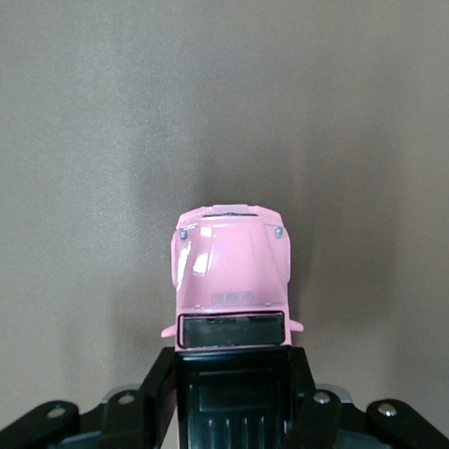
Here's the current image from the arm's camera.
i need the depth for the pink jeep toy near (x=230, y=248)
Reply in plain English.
Judging by eye, the pink jeep toy near (x=230, y=248) is 13.9 centimeters from the camera.

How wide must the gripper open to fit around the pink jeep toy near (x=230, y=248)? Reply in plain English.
The estimated width of the pink jeep toy near (x=230, y=248) is 4.6 centimeters.

